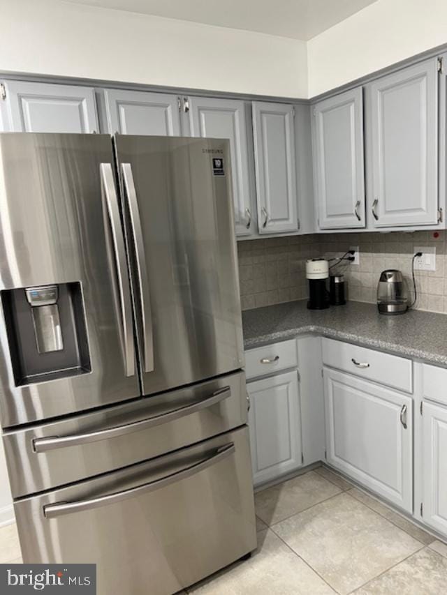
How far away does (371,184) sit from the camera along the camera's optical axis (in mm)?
2398

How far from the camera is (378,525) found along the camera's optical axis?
220 centimetres

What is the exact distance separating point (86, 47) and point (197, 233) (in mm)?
1054

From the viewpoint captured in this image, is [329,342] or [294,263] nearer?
[329,342]

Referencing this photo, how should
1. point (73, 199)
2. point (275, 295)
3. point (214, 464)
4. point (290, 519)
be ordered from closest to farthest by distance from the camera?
point (73, 199) → point (214, 464) → point (290, 519) → point (275, 295)

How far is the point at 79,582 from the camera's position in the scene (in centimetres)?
162

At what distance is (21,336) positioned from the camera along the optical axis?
1.53m

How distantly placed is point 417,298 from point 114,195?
185 centimetres

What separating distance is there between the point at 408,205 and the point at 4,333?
6.07ft

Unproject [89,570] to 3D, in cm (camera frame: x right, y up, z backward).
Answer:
(-48, -97, -164)

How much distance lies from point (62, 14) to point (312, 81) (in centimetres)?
138

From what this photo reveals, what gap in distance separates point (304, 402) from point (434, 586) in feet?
3.29

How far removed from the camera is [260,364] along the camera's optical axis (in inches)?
93.4

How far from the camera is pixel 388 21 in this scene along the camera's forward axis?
7.13 ft

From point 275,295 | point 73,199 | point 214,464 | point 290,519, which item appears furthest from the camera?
point 275,295

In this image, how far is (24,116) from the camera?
194 cm

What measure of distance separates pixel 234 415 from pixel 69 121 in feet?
4.81

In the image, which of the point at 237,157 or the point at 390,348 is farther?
the point at 237,157

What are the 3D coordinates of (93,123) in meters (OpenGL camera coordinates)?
(-0.59, 0.78, -2.07)

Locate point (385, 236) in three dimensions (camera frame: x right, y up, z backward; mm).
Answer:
(963, 365, -2727)

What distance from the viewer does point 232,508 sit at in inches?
76.4

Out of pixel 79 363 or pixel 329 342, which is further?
pixel 329 342

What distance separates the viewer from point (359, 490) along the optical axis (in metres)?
2.49
